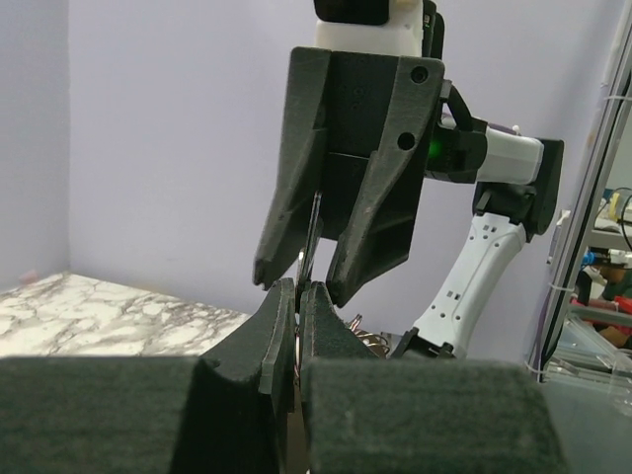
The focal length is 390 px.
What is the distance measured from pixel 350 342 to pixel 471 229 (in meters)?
0.472

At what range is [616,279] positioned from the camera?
1216 mm

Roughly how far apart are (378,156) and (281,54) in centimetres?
64.5

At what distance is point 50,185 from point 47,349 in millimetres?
393

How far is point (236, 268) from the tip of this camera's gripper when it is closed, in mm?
707

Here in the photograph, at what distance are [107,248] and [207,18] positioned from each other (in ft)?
1.781

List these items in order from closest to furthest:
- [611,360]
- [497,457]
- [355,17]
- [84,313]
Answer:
[497,457], [355,17], [84,313], [611,360]

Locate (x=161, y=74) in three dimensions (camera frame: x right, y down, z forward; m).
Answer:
(-0.320, -0.339, 0.778)

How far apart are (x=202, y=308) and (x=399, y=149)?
72.2cm

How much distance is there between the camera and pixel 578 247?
680 mm

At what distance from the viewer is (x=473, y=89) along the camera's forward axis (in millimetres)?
689

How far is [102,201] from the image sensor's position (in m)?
0.862

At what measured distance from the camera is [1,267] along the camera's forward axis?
0.744 meters

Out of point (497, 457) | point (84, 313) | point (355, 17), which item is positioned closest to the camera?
point (497, 457)

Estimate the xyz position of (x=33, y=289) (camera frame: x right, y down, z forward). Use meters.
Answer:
(-0.577, 0.097, 0.771)

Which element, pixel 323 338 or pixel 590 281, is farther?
pixel 590 281

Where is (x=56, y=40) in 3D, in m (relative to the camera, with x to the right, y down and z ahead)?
(-0.521, -0.399, 0.760)

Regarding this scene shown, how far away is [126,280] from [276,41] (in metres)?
0.616

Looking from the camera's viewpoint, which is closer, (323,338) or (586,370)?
(323,338)

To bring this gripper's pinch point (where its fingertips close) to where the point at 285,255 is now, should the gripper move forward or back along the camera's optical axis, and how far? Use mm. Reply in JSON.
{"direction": "forward", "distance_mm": 24}

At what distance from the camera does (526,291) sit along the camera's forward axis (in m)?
0.746

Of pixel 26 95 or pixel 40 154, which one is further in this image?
pixel 40 154

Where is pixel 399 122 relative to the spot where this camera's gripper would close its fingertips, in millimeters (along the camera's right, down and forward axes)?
(44, -74, 30)

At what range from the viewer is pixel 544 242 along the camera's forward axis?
2.372ft

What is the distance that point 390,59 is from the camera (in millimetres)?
185

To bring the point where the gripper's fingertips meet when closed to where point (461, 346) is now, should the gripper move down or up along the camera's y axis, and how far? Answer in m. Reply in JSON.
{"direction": "down", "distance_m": 0.107}

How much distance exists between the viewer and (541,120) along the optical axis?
0.682m
